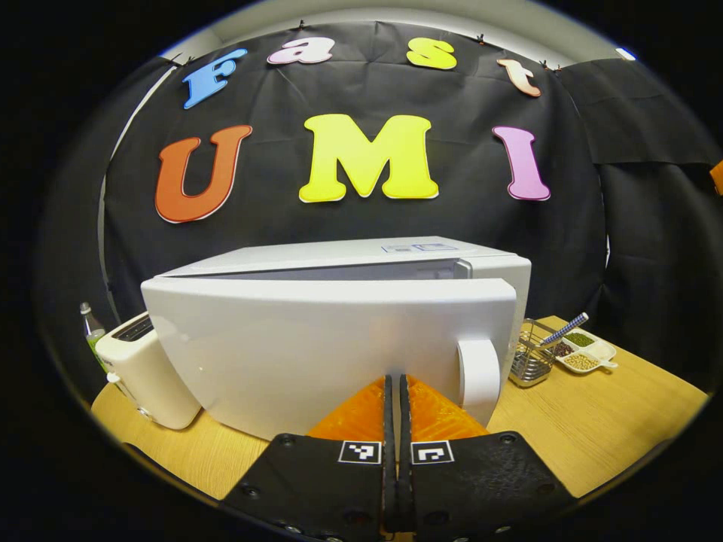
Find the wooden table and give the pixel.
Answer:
(601, 422)

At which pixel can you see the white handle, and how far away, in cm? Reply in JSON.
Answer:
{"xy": [477, 369], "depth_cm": 11.0}

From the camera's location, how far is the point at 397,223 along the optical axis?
1.814 feet

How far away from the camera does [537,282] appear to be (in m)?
0.577

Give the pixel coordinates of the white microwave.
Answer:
(376, 255)

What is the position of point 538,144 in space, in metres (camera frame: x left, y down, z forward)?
(-0.538, -0.472, 0.510)

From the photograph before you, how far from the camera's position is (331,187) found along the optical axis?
53.1cm

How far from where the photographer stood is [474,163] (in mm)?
533

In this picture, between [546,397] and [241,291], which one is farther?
[546,397]

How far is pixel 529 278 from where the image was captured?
0.630ft

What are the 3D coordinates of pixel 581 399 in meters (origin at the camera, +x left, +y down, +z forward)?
(-0.327, 0.233, 0.201)

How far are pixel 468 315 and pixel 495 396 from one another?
6.0cm

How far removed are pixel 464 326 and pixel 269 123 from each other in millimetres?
672

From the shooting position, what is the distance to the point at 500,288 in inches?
4.85

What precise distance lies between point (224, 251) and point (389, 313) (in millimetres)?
524

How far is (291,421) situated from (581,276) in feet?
3.056

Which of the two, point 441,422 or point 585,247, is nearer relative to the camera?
point 441,422

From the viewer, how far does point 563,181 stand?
1.739 ft

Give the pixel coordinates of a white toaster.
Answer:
(141, 369)

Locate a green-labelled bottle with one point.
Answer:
(91,332)

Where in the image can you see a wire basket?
(529, 353)

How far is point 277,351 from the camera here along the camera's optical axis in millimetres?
138

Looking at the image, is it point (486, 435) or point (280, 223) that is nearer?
point (486, 435)
